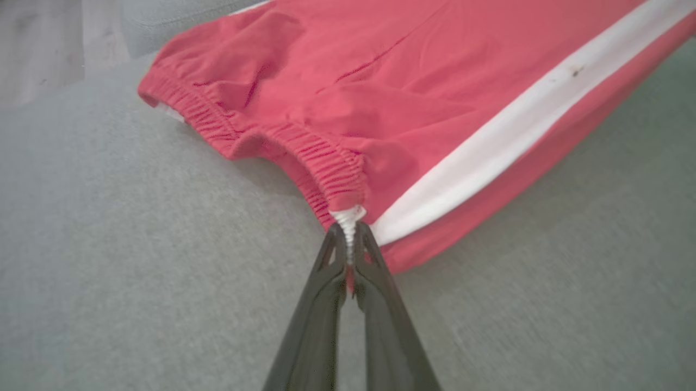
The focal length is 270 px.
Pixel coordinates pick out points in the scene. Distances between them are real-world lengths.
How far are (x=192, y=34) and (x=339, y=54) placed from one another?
0.116 meters

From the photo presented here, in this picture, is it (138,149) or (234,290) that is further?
(138,149)

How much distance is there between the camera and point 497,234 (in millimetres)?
137

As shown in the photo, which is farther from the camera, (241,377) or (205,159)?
(205,159)

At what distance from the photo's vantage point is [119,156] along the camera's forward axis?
17.2cm

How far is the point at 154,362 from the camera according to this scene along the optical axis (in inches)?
4.48

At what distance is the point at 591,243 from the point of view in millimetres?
136

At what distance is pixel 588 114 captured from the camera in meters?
0.131

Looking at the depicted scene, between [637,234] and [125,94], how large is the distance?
364 millimetres

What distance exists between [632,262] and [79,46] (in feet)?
5.200

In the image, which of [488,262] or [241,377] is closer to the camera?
[241,377]

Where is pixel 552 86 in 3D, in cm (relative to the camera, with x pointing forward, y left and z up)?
(12.0, -9.5, 5.6)

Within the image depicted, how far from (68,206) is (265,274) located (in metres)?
0.139

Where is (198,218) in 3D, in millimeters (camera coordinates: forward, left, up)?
(145, 82, -6)

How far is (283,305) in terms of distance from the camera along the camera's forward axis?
0.404ft

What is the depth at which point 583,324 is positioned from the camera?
0.121 m

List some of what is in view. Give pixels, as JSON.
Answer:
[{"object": "elastic waistband", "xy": [326, 163]}]

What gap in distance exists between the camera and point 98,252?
0.139 m
